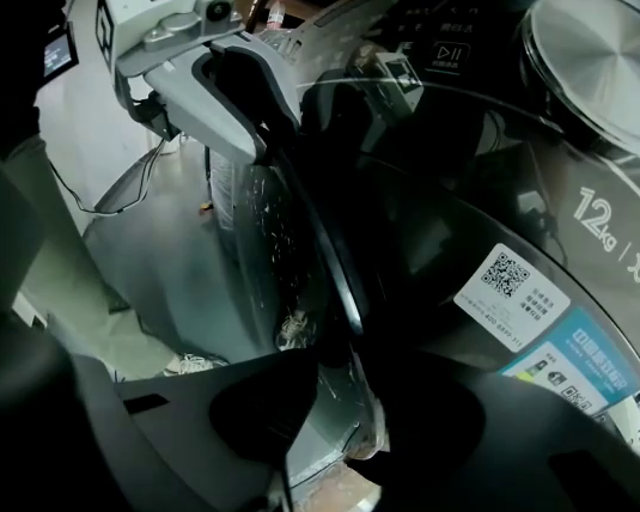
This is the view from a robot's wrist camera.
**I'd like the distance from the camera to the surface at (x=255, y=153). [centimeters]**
10.7 centimeters

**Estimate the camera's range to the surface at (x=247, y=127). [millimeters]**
101 millimeters

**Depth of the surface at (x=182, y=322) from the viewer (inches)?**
19.7 inches

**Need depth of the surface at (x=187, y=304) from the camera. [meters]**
0.553 meters

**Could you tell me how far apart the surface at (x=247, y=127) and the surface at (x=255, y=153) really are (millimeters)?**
18 millimeters

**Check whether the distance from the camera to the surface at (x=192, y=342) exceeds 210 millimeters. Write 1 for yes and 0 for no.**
1

